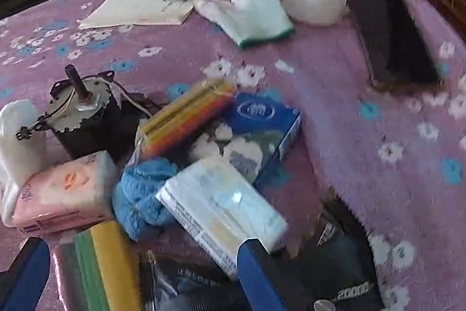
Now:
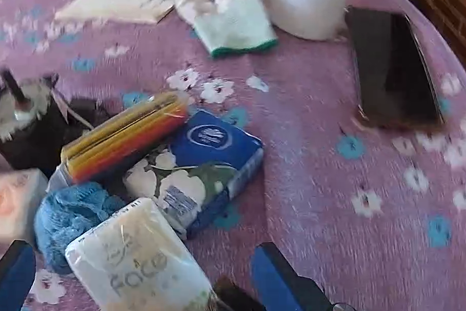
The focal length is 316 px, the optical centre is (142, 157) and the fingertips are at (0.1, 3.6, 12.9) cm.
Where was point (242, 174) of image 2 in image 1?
[287, 138]
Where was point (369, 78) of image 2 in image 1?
[376, 53]
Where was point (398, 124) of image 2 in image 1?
[406, 88]
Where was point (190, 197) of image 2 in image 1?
[250, 159]
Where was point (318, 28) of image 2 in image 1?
[326, 15]
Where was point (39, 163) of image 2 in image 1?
[102, 148]
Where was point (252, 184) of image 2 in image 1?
[295, 147]
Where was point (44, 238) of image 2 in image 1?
[125, 210]
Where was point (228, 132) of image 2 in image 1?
[270, 105]
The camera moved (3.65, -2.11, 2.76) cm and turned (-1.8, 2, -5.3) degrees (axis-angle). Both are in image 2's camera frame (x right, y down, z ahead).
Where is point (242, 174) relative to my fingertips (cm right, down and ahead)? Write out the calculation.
In image 1: (287, 138)
Lens distortion: too large to triangulate
Depth ≈ 17.7 cm
Right of the camera ≈ 5.8 cm
Down from the camera ≈ 1.0 cm
Offset = (right, down, depth) − fingertips = (5.8, 1.0, 17.7) − (0.1, 3.6, 12.9) = (5.7, -2.6, 4.8) cm
Is that point where the fingertips would close? no
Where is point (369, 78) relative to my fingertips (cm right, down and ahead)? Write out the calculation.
In image 1: (376, 53)
Lens distortion: too large to triangulate
Depth ≈ 20.2 cm
Right of the camera ≈ 18.4 cm
Down from the camera ≈ -6.4 cm
Offset = (right, down, depth) − fingertips = (18.4, -6.4, 20.2) − (0.1, 3.6, 12.9) = (18.3, -10.0, 7.3) cm
Is that point where the fingertips would close? no
